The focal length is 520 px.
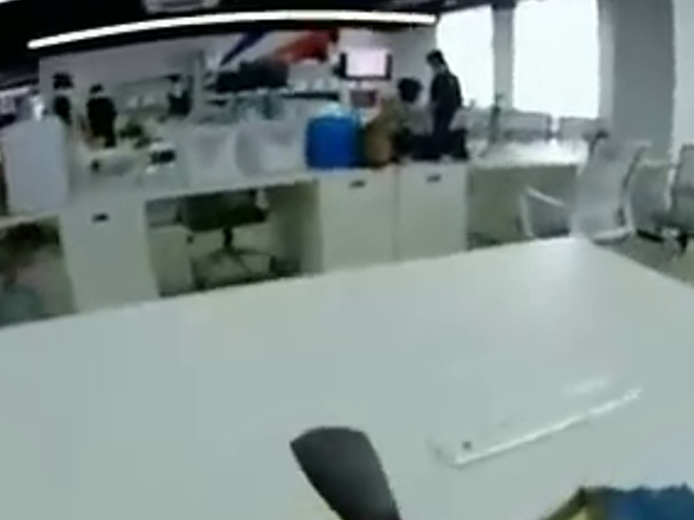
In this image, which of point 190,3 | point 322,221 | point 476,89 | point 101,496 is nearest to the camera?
point 101,496

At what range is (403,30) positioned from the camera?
6.698 meters

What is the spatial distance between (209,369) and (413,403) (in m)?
0.292

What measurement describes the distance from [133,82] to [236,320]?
20.862 ft

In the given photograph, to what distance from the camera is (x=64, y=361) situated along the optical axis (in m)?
0.728

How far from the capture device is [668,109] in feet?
11.598

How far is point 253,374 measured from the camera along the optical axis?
2.264 feet

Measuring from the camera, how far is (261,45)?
664.4 cm

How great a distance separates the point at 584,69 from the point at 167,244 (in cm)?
530.7

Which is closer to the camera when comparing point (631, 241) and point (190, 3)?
point (631, 241)

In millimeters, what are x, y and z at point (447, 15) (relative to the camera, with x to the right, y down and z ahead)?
(1487, -3720, 7156)

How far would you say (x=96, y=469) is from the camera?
0.493 metres

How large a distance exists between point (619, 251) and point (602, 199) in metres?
1.409

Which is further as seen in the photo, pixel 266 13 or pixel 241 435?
pixel 266 13

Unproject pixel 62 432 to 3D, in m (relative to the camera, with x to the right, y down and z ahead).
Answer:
(-0.359, 0.208, 0.554)

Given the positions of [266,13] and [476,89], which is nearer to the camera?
[266,13]

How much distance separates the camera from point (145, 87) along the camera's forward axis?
240.16 inches

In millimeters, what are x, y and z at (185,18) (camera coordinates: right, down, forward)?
(-2117, -3211, 6087)

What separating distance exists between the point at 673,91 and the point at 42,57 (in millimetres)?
7285

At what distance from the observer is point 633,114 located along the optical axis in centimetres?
388.4

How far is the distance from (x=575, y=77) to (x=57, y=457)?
6.797 meters

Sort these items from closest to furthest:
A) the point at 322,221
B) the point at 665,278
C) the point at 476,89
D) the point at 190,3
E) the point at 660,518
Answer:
the point at 660,518 < the point at 665,278 < the point at 322,221 < the point at 190,3 < the point at 476,89

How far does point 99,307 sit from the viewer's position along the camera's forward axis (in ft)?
7.035
